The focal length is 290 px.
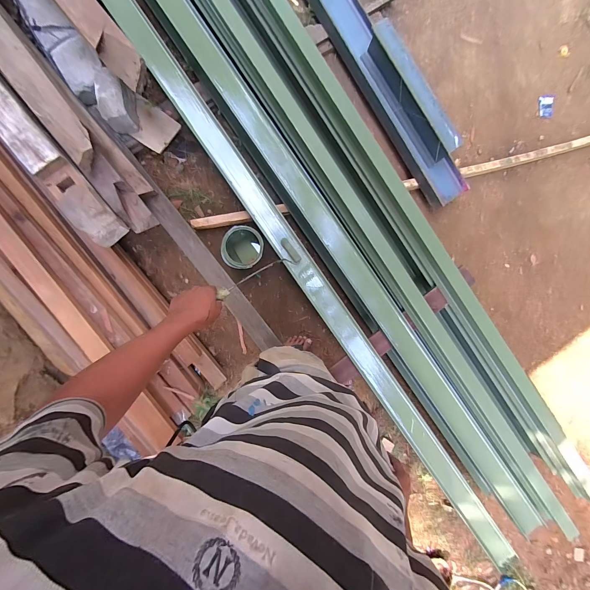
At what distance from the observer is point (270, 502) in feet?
0.591

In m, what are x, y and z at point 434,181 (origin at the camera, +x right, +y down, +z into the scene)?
(0.626, -0.509, 1.283)

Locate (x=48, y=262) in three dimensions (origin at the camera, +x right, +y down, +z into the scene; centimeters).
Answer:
(-90.0, -12.0, 104.0)

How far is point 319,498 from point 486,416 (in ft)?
4.028

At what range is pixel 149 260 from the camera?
52.17 inches

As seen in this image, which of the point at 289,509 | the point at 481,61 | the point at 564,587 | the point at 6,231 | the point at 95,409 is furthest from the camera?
the point at 564,587

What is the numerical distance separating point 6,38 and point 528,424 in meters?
2.350

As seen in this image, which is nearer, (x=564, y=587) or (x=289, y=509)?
(x=289, y=509)

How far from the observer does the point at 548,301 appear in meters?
1.454

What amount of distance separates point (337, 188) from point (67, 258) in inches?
42.25

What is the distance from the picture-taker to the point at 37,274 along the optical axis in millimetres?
1001

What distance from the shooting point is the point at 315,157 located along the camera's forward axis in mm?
1069

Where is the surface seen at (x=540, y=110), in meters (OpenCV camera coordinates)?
(1.260, -0.946, 1.464)

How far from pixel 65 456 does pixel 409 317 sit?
1123 millimetres

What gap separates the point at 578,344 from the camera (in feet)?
5.027

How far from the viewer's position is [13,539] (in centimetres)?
12.2

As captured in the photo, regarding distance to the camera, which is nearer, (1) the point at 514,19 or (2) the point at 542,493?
(2) the point at 542,493

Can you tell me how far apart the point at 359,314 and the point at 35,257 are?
127.7 cm

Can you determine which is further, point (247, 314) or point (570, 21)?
point (570, 21)

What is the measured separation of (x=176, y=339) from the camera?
0.465 m

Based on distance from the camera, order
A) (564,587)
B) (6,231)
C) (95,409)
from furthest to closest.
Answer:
(564,587)
(6,231)
(95,409)

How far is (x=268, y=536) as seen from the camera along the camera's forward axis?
0.521ft

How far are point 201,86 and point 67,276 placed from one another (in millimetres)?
976
